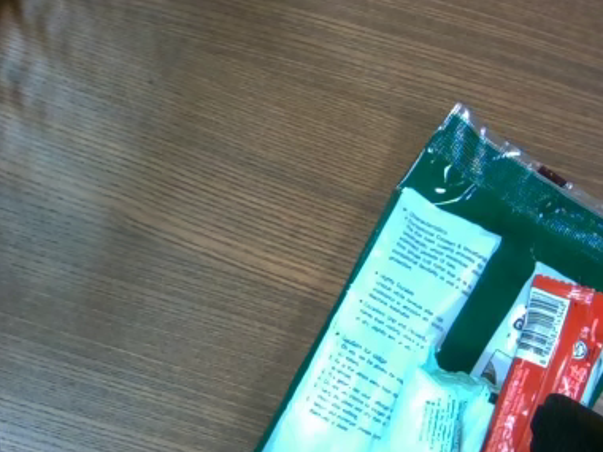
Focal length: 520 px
Which is the far one, the spot at [484, 443] or the spot at [197, 333]?
spot at [197, 333]
Based on this photo, what's the distance between the spot at [484, 443] and the spot at [115, 363] in cm? A rough figure will do. Just the number.
17
Looking at this photo, what's the depth of the spot at [240, 379] in cm? A rough figure will do. Just the number.
24
Can you tell if the spot at [407, 251] is more than 60 centimetres away from the camera? Return a boolean.
False
Tell me the distance between the camera and the spot at [115, 363]. (in cm) A rough figure will do. Just the number.
24
Report the point-to-point distance between the spot at [407, 251] and the spot at [189, 8]. (in cm) A rough figure will do. Just the number.
17
What's the camera's distance to the spot at [189, 8] in cm? A rough figure will do. Just the number.
27
